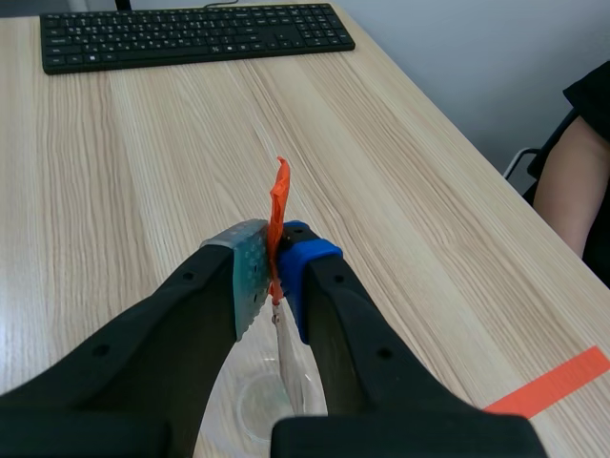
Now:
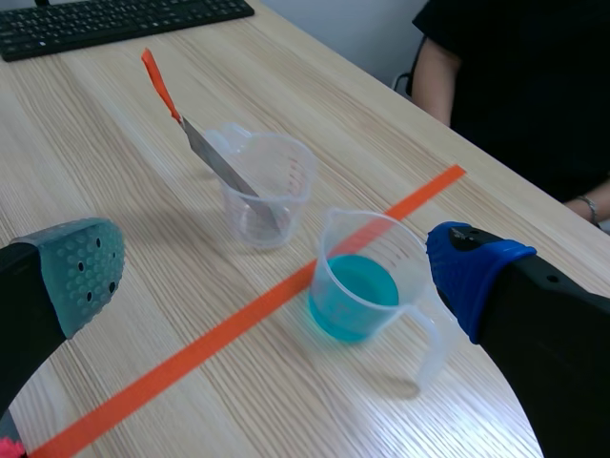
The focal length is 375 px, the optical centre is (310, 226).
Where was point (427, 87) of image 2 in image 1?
[564, 186]
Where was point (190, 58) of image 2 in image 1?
[256, 99]
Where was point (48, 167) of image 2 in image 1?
[25, 234]
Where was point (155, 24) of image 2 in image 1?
[230, 48]
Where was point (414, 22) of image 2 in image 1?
[565, 91]
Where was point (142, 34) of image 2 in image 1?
[210, 59]
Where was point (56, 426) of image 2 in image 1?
out of view
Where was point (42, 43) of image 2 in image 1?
[92, 57]
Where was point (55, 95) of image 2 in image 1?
[80, 128]
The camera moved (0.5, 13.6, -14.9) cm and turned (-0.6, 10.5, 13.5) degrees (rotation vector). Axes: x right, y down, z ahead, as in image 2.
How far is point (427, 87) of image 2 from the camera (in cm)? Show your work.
Match in image 1: (564, 186)
Lens distortion: small
With the camera's turn undone = (564, 186) rotated by (0.6, -10.5, -13.5) degrees = (460, 141)
Parallax in y = 141 - 87 = 54 px
Pixels from centre = 141 - 226 = -85 px
Depth = (focal length * move down - pixels from centre * move ahead) / parallax = (375 * 13.6 - (-85) * (-14.9)) / 54 = (5100 - 1266.5) / 54 = 3833.5 / 54 = 71.0 cm
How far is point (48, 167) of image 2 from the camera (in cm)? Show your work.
Match in image 1: (25, 234)
Lens distortion: small
With the camera's turn undone = (25, 234) rotated by (0.6, -10.5, -13.5) degrees = (-90, 318)
Parallax in y = 318 - 167 = 151 px
Pixels from centre = 318 - 226 = 92 px
Depth = (focal length * move down - pixels from centre * move ahead) / parallax = (375 * 13.6 - 92 * (-14.9)) / 151 = (5100 - (-1370.8)) / 151 = 6470.8 / 151 = 42.9 cm
